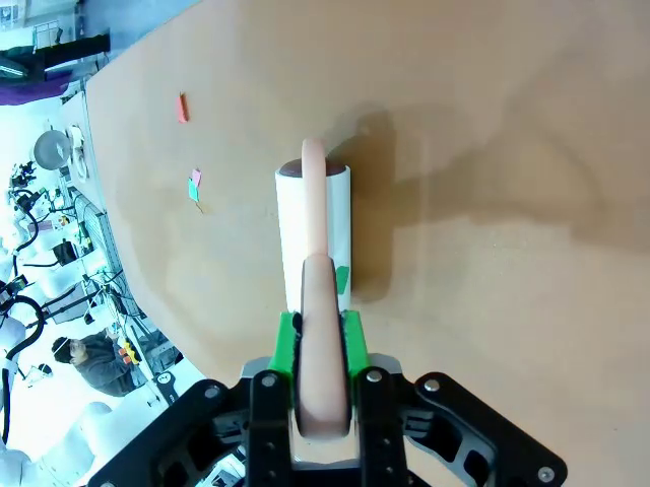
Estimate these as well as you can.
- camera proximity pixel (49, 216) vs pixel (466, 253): pixel (466, 253)
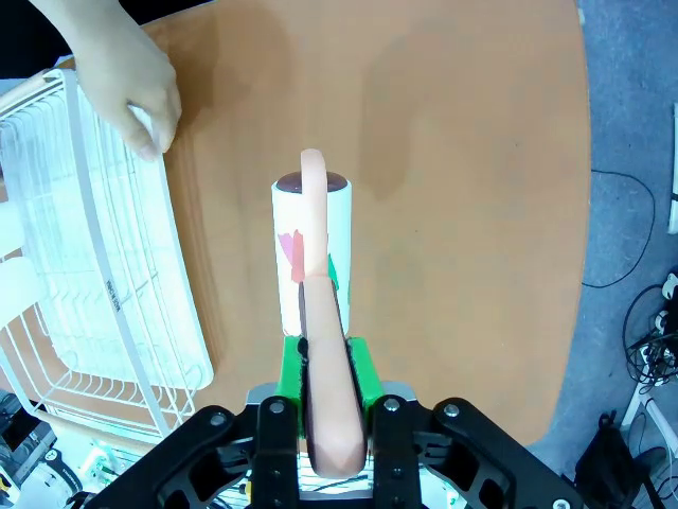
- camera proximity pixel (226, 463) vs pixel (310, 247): pixel (226, 463)
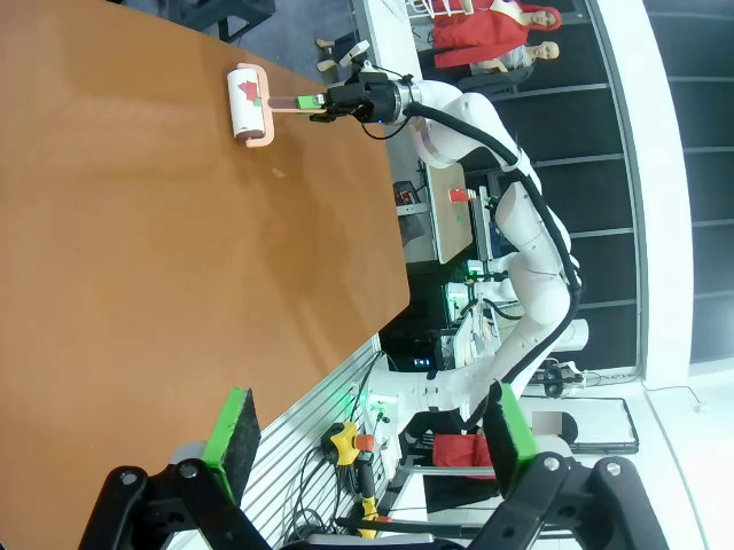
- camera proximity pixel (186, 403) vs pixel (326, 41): pixel (186, 403)
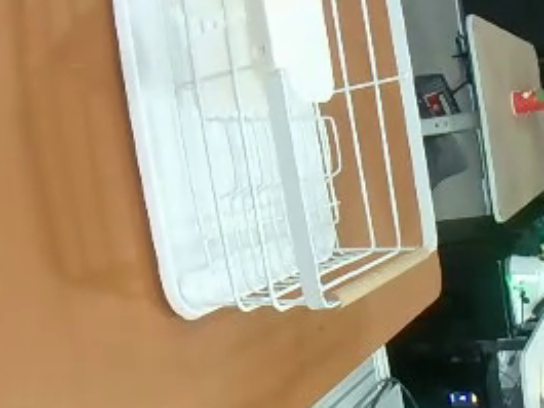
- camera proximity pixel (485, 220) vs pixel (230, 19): pixel (230, 19)
